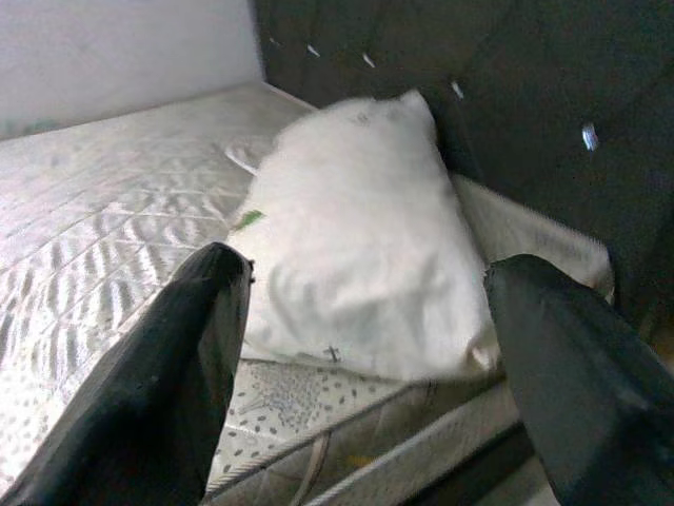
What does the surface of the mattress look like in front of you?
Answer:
It has a quilted, stitched texture with a printed pattern of small dark marks.
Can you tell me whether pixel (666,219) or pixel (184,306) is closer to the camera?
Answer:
Pixel (184,306) is closer to the camera.
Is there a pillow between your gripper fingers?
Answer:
Yes, there is.
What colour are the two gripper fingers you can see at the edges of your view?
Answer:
Black
